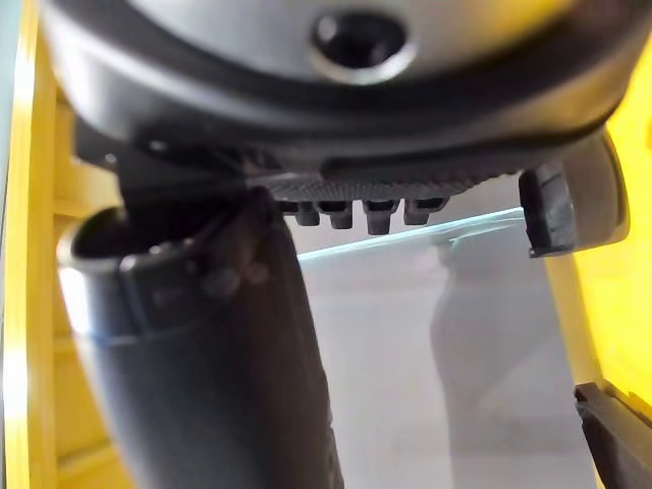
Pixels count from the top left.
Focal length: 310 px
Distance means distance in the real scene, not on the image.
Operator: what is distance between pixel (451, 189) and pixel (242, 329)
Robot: 5.2 centimetres
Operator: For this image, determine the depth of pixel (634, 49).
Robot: 4.3 centimetres
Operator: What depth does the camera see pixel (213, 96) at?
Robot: 4.3 centimetres
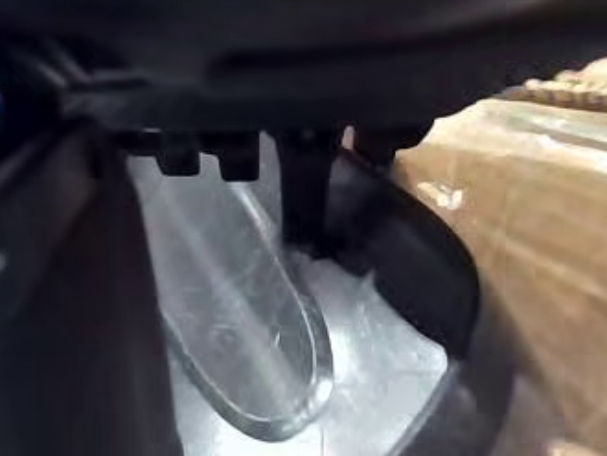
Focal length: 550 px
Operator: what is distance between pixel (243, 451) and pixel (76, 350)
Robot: 11.3 centimetres
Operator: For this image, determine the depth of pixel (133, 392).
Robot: 7.2 centimetres
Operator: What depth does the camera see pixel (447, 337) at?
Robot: 13.7 centimetres
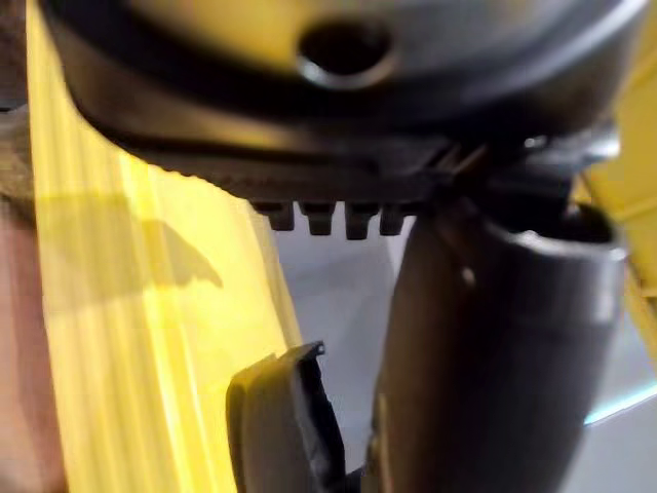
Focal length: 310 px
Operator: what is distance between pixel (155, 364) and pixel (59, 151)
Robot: 10.8 centimetres
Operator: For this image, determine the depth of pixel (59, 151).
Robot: 13.9 centimetres
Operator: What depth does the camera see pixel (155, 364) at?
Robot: 13.0 centimetres
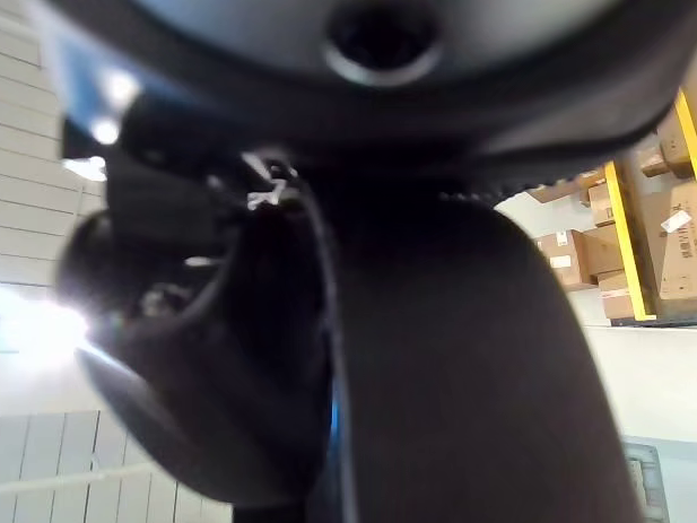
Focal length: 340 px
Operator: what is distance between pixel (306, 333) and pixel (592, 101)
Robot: 6.1 centimetres
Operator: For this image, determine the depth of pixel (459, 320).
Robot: 5.0 centimetres
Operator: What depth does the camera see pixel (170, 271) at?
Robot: 6.1 centimetres
